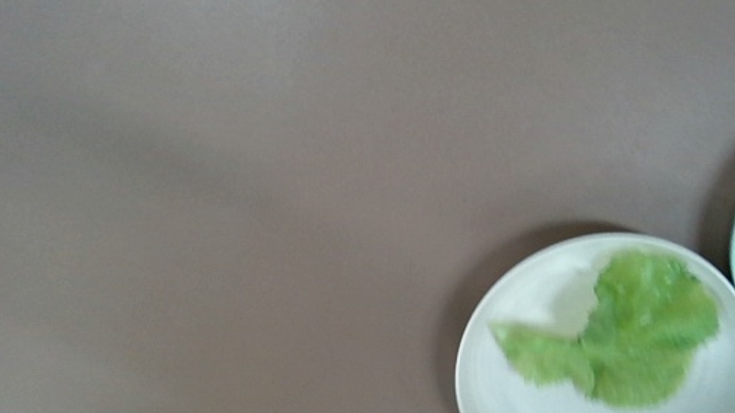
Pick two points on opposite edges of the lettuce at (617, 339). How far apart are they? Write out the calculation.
Actual size ≈ 14.0 cm
Endpoints: (538, 384), (706, 290)
Size in pixels = √((706 − 538)² + (384 − 290)²) = 193 px
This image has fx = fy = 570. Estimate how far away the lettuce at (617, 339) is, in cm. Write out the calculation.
Depth = focal length × actual size / size in pixels = 570 × 14.0 / 193 = 41.3 cm
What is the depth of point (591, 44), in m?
0.394
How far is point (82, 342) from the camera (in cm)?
47.3
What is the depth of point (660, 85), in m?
0.397
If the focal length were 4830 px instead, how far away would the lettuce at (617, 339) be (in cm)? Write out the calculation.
Depth = focal length × actual size / size in pixels = 4830 × 14.0 / 193 = 350.4 cm
